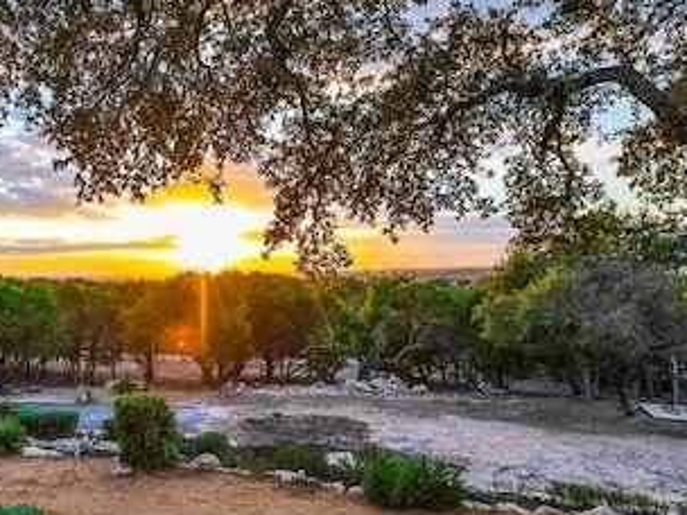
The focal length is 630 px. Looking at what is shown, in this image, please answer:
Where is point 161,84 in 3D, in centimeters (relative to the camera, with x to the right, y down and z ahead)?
(-173, -162, 584)

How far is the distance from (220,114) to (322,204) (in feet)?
4.58

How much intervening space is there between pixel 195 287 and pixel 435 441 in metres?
17.0

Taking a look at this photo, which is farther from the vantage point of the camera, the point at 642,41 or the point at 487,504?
the point at 487,504

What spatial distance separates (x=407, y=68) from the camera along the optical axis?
643cm

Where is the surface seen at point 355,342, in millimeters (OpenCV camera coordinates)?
(406, 4731, 35725)

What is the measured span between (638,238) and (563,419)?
1332 centimetres

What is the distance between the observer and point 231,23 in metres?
6.36

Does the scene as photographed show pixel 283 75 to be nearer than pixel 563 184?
Yes

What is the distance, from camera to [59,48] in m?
5.55

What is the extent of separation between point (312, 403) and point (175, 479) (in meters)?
14.4

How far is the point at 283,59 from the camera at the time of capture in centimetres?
596

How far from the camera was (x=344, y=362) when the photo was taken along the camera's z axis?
3913cm

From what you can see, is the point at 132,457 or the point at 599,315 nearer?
the point at 132,457

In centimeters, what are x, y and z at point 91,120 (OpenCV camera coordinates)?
(-234, -127, 560)

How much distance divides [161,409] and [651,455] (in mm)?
12076

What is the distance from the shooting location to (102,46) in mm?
6007

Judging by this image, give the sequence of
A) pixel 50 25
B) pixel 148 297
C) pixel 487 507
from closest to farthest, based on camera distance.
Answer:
1. pixel 50 25
2. pixel 487 507
3. pixel 148 297

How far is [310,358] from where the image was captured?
36074 millimetres

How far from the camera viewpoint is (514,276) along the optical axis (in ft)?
98.1

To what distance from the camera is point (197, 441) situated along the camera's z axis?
10.9 metres

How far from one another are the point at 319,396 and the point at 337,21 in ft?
69.1

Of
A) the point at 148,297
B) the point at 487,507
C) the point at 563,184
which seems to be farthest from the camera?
the point at 148,297
